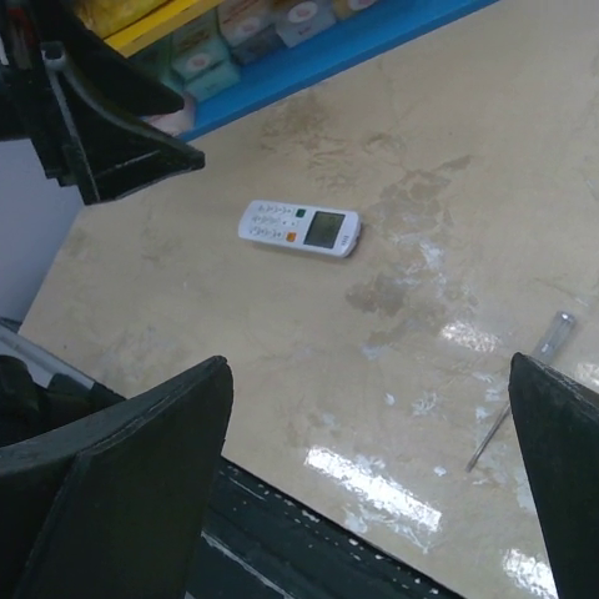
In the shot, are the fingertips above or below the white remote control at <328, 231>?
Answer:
In the shot, the fingertips are below the white remote control at <328, 231>.
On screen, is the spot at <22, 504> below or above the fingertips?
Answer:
In the camera image, the spot at <22, 504> is below the fingertips.
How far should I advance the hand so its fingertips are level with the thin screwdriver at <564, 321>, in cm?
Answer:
Around 14.3 cm to go.
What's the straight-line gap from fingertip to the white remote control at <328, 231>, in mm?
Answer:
That's about 330 mm.
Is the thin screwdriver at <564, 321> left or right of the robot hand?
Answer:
My answer: right.
